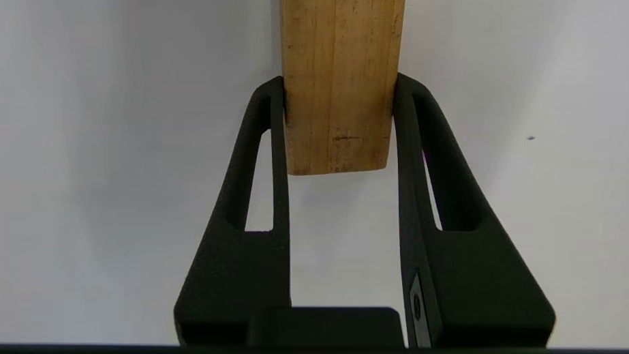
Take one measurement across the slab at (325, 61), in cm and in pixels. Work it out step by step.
Real size ≈ 3.8 cm
Edge pixels: (282, 63), (398, 60)
Size in pixels = √((398 - 282)² + (63 - 60)²) = 116 px
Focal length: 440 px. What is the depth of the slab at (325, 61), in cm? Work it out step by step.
Depth = focal length × real size / size in pixels = 440 × 3.8 / 116 = 14.4 cm
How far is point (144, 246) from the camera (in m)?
0.196
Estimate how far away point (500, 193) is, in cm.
18.6
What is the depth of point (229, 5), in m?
0.144
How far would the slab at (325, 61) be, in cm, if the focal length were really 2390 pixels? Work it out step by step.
Depth = focal length × real size / size in pixels = 2390 × 3.8 / 116 = 78.3 cm
